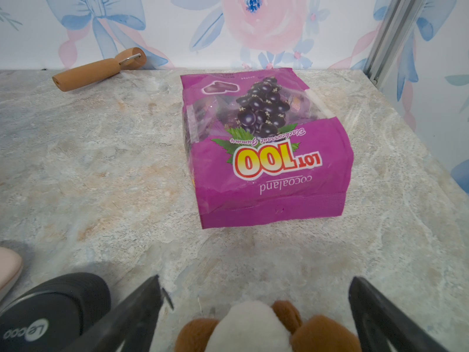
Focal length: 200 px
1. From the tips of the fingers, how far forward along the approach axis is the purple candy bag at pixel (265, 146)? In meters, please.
0.091 m
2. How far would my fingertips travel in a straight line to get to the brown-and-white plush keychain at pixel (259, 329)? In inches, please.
1.4 in
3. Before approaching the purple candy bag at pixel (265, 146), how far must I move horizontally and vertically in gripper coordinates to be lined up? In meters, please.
Right: 0.003 m; up: 0.036 m
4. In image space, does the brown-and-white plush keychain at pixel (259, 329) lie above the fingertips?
No
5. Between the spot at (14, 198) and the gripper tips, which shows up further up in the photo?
The spot at (14, 198)
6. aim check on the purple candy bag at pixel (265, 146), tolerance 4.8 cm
Yes
